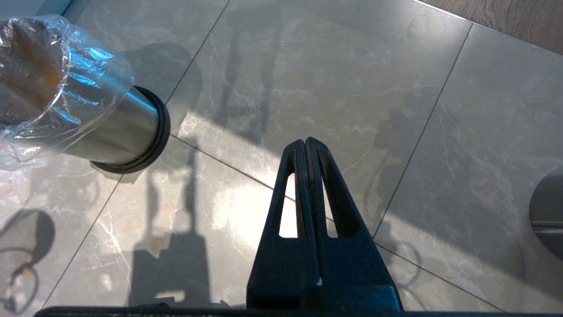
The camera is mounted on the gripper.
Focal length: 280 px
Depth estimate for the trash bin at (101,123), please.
Roughly 46.5 centimetres.
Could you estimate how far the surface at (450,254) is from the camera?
Roughly 59.0 centimetres.
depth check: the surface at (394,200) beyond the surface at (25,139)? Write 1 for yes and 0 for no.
1
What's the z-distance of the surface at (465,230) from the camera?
Roughly 59.7 centimetres.
